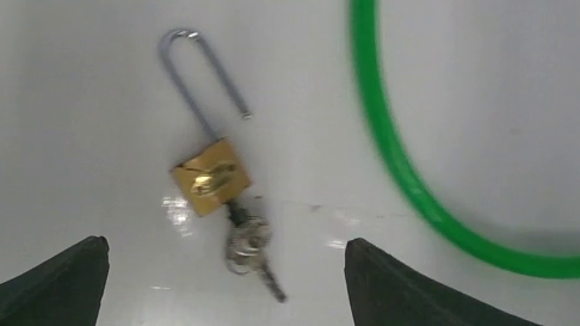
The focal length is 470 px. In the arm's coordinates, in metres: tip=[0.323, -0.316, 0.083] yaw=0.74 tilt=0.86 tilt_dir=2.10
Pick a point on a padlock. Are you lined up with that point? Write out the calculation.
Padlock: at (213, 179)
Where the gripper would land if lowered straight down: (189, 226)
Gap right in the picture ≈ 0.009 m
Gap up in the picture ≈ 0.023 m
Picture right, in the arm's axes = (cos(yaw), sin(yaw)) = (cos(0.74), sin(0.74)) = (0.738, 0.674)
Picture up, in the arm's axes = (-sin(yaw), cos(yaw)) = (-0.674, 0.738)
Move = gap right × picture right + gap up × picture up = 0.009 × (0.738, 0.674) + 0.023 × (-0.674, 0.738) = (-0.009, 0.023) m
New position = tip + move = (0.323, -0.316) + (-0.009, 0.023) = (0.314, -0.293) m
Distance to move = √((-0.009)² + 0.023²) = 0.025 m
Lined up (within 0.02 m)? 0.025 ≥ 0.02, so no
